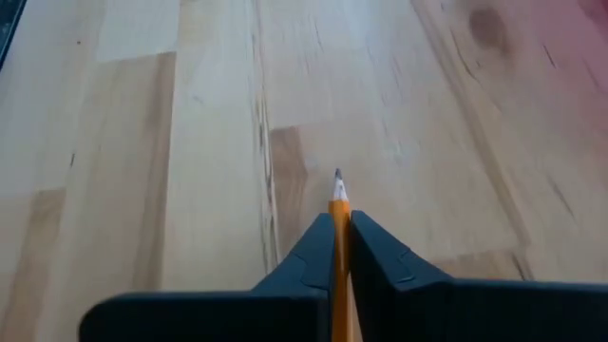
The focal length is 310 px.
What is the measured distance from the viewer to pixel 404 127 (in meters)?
0.118

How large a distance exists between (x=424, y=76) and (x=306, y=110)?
51 mm

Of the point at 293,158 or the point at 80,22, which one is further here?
the point at 80,22

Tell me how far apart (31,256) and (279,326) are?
0.116m

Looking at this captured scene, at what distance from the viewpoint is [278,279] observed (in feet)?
0.201

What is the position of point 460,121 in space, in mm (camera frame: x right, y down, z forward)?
(58, -20, 118)

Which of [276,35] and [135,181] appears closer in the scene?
[135,181]

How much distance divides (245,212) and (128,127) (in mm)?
62

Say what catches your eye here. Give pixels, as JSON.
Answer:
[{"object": "orange pencil", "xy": [337, 190]}]

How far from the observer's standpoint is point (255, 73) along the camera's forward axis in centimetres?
13.1

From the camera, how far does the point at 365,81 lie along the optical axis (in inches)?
5.00

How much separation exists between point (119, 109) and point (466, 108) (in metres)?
0.141

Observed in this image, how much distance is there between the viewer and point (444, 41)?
5.25 inches

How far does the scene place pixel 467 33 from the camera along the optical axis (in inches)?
5.30

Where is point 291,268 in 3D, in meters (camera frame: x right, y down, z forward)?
(-0.004, 0.020, 0.066)

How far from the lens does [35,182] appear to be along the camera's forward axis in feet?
0.379

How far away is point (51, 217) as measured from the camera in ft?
0.361
